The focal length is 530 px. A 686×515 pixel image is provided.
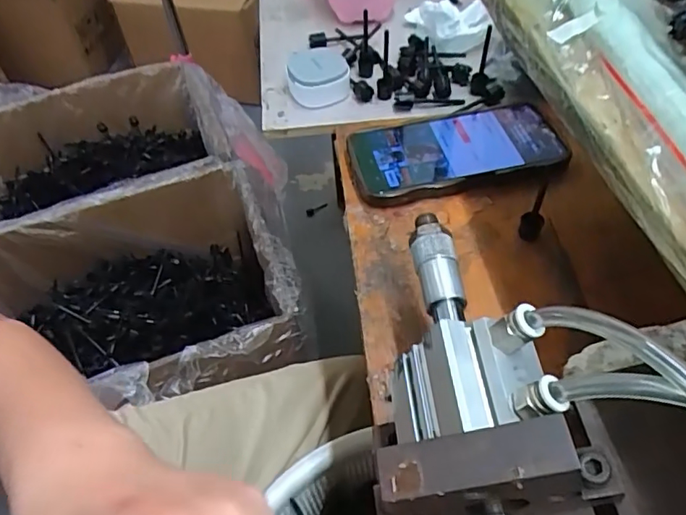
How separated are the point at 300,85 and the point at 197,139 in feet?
2.245

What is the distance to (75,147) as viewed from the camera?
3.423 feet

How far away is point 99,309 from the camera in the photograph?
2.585ft

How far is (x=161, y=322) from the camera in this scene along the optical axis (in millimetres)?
777

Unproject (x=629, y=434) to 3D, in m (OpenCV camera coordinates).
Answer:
(0.130, 0.080, 0.240)

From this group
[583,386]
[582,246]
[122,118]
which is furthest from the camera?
[122,118]

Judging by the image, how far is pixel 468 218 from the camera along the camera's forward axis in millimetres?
388

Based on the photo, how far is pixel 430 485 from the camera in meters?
0.190

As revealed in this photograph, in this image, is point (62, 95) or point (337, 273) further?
point (337, 273)

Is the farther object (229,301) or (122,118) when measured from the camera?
(122,118)

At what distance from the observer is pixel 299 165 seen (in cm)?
138.3

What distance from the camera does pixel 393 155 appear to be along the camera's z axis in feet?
1.352

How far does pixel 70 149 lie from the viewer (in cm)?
104.1

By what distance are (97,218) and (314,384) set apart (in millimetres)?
485

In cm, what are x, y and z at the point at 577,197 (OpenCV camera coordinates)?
(17.4, -4.4, 39.2)

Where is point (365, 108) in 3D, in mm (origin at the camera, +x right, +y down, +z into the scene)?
(21, -137, 483)

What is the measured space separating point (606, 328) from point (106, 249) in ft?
2.673

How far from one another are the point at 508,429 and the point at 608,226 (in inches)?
9.12

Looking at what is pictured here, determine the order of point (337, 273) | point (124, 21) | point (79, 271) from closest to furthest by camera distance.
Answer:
point (79, 271) → point (337, 273) → point (124, 21)

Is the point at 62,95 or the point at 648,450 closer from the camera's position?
the point at 648,450

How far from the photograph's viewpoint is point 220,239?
3.046 feet

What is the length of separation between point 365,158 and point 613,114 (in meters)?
0.204

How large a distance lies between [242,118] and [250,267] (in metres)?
0.327
